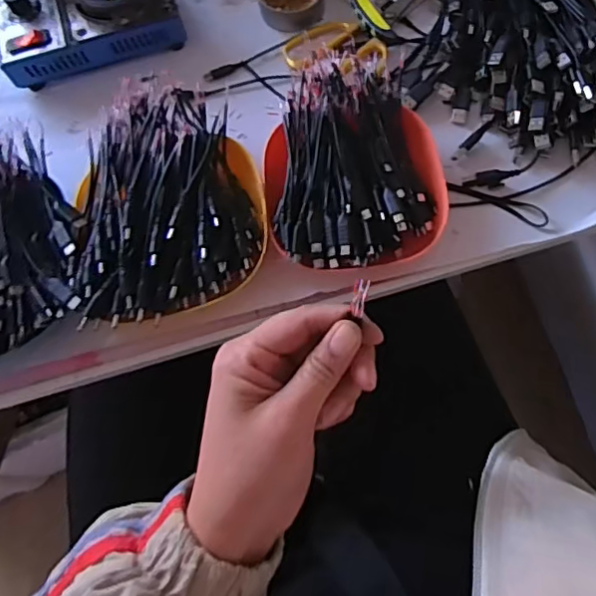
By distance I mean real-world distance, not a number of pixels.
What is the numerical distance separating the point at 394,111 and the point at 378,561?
1.048 feet

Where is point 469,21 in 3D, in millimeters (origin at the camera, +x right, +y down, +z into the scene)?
(157, -253, 475)

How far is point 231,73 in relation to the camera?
519mm

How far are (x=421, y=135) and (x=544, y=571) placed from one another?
11.63 inches

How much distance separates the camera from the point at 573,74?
43.3 cm

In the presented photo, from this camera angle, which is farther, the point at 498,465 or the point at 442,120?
the point at 442,120

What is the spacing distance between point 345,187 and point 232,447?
0.196 meters

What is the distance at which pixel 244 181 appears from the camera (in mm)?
461

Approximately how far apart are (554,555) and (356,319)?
139mm

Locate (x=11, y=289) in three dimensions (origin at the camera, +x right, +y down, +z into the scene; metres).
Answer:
(-0.184, -0.015, 0.435)

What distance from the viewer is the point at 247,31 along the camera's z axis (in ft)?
1.765

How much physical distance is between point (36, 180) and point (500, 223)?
35.7 cm

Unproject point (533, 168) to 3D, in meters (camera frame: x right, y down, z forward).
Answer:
(0.198, -0.108, 0.454)

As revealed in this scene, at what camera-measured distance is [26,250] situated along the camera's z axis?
44.4 cm

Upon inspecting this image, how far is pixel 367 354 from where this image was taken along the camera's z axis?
33.3cm

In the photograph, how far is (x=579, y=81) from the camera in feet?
1.405

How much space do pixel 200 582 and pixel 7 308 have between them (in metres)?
0.223

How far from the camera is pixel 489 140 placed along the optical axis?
0.465 m

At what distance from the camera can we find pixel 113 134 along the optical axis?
1.527ft
